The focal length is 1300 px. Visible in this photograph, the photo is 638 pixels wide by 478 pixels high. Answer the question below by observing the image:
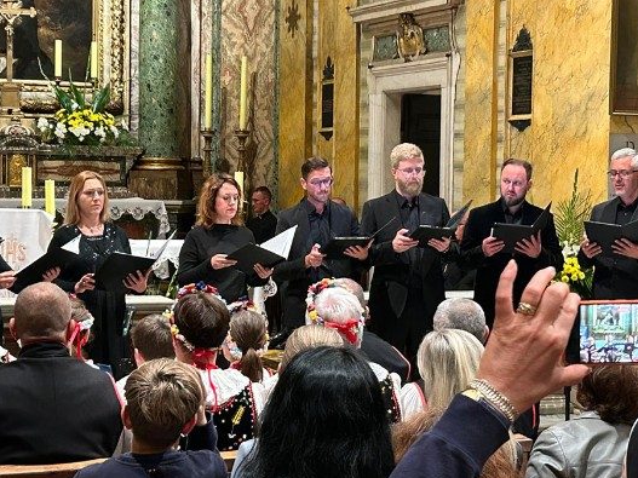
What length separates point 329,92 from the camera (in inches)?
565

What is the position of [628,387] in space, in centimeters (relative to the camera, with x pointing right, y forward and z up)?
(82, 345, -39)

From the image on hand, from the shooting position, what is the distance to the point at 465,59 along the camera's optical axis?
478 inches

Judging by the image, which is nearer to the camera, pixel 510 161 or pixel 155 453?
pixel 155 453

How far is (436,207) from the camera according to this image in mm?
7708

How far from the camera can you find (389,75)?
1333cm

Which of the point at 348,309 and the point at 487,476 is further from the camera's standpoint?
the point at 348,309

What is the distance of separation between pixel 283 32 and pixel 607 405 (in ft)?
38.8

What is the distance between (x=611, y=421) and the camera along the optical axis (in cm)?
349

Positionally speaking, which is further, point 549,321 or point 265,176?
point 265,176

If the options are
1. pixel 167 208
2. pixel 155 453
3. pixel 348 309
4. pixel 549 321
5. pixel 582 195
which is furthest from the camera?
pixel 167 208

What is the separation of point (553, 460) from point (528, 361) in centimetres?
186

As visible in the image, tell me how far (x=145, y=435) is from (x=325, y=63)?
1147 centimetres

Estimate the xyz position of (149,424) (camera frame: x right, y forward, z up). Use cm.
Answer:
(-42, 319, -46)

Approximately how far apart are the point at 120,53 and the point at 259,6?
1802mm

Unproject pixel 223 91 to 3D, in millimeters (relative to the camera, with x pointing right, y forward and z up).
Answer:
(-1087, 14712, 1678)

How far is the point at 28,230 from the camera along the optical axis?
9815 millimetres

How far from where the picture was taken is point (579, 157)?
10.7 meters

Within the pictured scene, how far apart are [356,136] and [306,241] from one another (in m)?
6.25

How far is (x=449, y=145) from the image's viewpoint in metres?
12.3

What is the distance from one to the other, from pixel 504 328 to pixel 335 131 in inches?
494

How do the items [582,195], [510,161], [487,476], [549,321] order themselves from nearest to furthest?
[549,321], [487,476], [510,161], [582,195]

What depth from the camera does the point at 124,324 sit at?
23.7 feet
